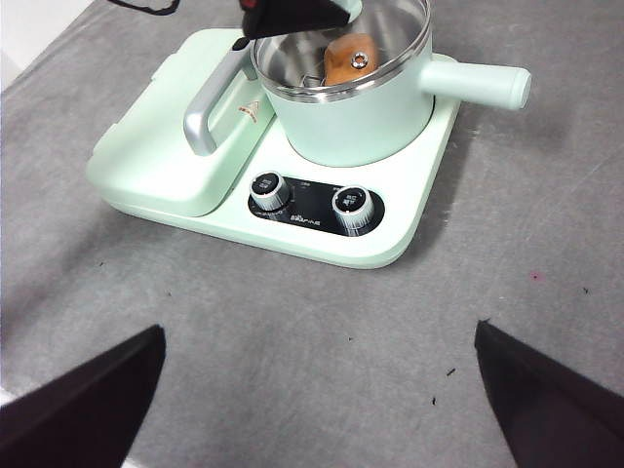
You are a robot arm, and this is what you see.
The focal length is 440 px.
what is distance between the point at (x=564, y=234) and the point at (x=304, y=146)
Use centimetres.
roughly 24.0 centimeters
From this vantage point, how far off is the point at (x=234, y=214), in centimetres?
roughly 41.8 centimeters
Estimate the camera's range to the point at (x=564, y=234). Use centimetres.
roughly 37.9 centimeters
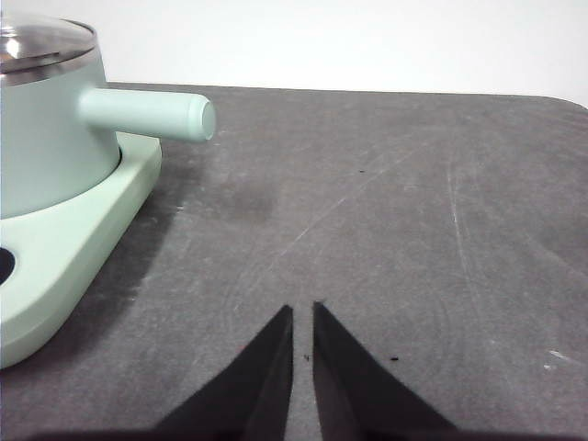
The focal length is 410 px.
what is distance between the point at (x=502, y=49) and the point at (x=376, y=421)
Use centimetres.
roughly 72.5 centimeters
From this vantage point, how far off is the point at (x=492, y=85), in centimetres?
roughly 68.7 centimeters
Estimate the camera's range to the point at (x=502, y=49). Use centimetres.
roughly 65.4 centimeters
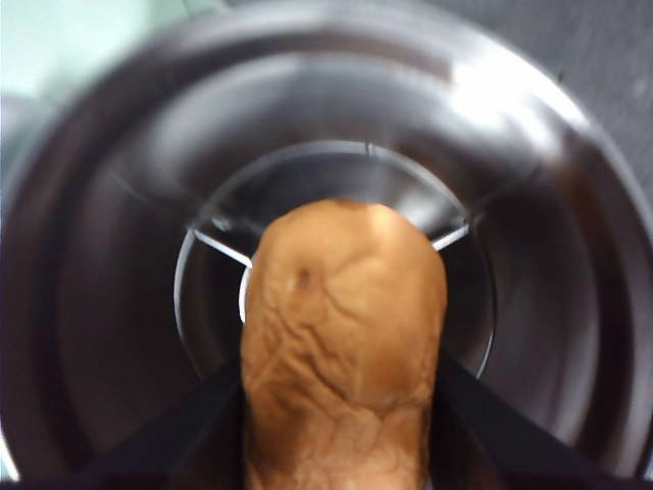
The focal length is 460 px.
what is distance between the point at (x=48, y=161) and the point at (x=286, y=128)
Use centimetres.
roughly 9.6 centimeters
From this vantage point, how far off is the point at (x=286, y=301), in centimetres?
roughly 9.1 centimeters
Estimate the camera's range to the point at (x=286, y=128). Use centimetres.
roughly 21.2 centimeters
